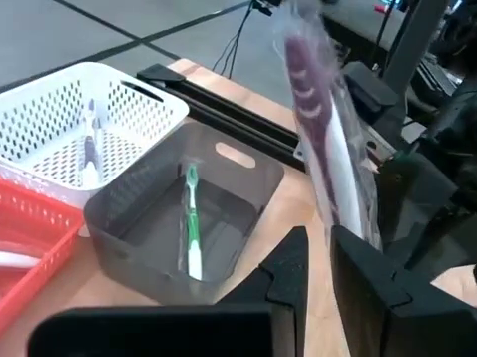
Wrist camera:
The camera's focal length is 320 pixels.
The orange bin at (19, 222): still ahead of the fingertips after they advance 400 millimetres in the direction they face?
no
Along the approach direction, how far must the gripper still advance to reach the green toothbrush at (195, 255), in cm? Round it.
20 centimetres along the approach axis.
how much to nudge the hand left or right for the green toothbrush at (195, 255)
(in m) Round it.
Around 0.11 metres left.
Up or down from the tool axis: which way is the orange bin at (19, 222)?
You'd move down.
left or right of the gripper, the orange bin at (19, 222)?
Easy: left.
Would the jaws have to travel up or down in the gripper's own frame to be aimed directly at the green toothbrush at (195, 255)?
It's down in the gripper's frame.
